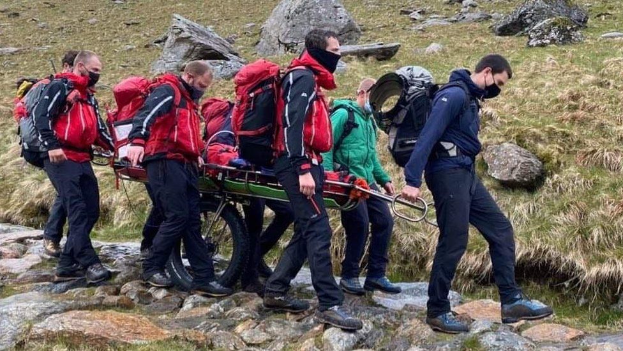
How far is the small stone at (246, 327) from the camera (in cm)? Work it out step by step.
Opposite edges: (234, 330), (256, 321)
Actual size ≈ 26.2 cm
Size in the image = √((256 − 234)² + (330 − 321)²) = 24 px
Focal length ≈ 660 px
Distance = focal length × actual size / size in the image = 660 × 26.2 / 24 = 720.5 cm
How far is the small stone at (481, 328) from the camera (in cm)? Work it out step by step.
Opposite edges: (470, 326), (493, 326)
Actual size ≈ 24.5 cm
Size in the image = 493 − 470 = 23 px
Distance = focal length × actual size / size in the image = 660 × 24.5 / 23 = 703.0 cm
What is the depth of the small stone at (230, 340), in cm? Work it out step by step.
Opposite edges: (209, 336), (246, 346)
Actual size ≈ 39.7 cm
Size in the image = √((246 − 209)² + (346 − 336)²) = 38 px
Distance = focal length × actual size / size in the image = 660 × 39.7 / 38 = 689.5 cm
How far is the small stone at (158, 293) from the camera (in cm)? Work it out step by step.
Opposite edges: (150, 293), (171, 293)
Actual size ≈ 26.3 cm
Size in the image = 171 − 150 = 21 px
Distance = focal length × actual size / size in the image = 660 × 26.3 / 21 = 826.6 cm
